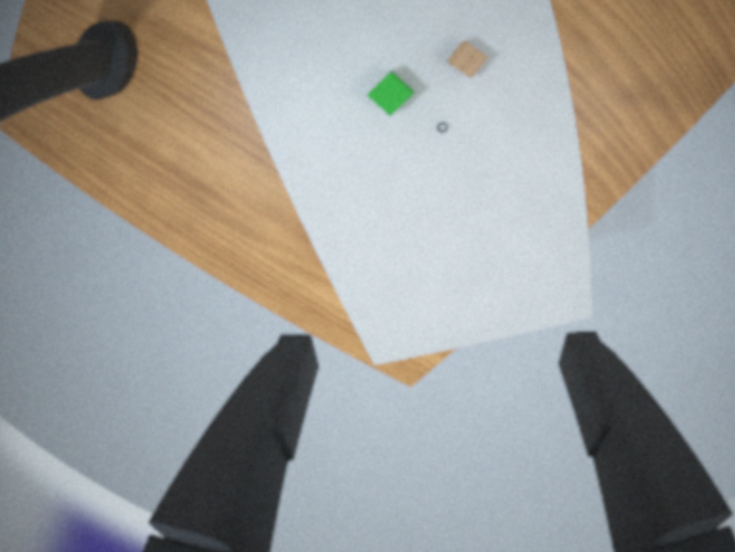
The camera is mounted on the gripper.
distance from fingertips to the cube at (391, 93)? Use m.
Looks like 0.28 metres.

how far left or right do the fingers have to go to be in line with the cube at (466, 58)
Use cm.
Just about 3 centimetres to the right.

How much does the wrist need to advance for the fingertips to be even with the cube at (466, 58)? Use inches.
That'd be 11 inches.

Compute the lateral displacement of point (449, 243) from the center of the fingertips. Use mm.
Close to 22 millimetres to the right.

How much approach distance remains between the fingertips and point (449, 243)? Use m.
I'd say 0.31 metres.

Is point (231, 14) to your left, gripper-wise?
yes

